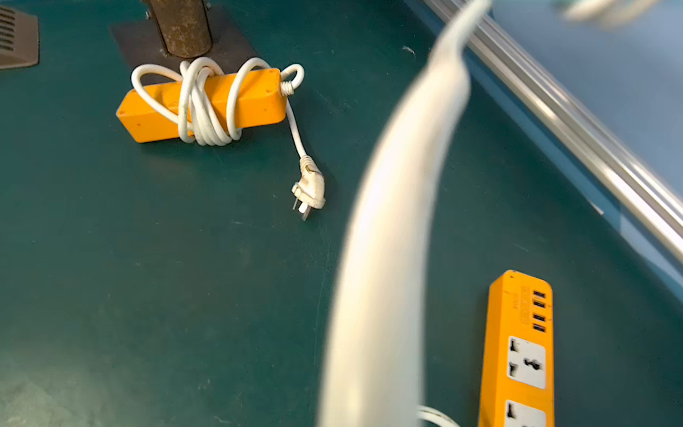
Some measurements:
**The spot at (587, 283) or the spot at (611, 412): which one is nearer the camera?
A: the spot at (611, 412) B: the spot at (587, 283)**
A

**Estimate the distance that separates the spot at (587, 283) and the spot at (287, 165).
A: 0.57 m B: 1.43 m C: 0.90 m D: 0.36 m**
D

**How far does the camera sit from the spot at (287, 165)?
A: 0.42 m B: 0.20 m**
A

**Please report the distance between the lens and the spot at (99, 126).
A: 0.29 m B: 0.42 m C: 0.21 m D: 0.60 m**
B

**Range to the spot at (658, 245)?
A: 0.53 m B: 0.37 m**
B

